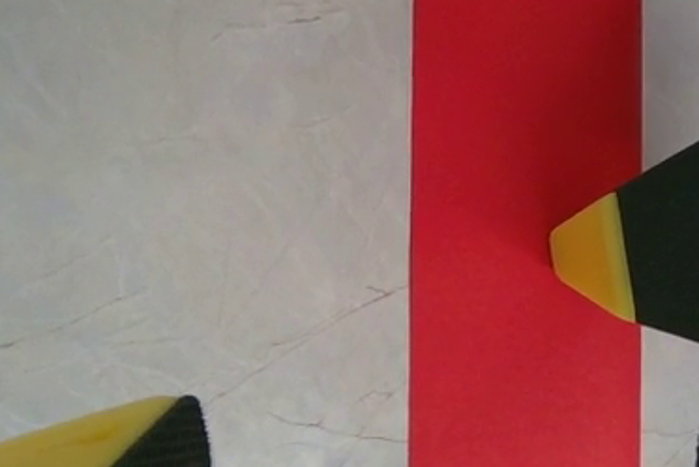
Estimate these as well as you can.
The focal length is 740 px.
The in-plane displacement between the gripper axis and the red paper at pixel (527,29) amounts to 1 inch right and 0 inches up.
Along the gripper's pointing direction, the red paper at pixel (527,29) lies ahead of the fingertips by 7 inches.
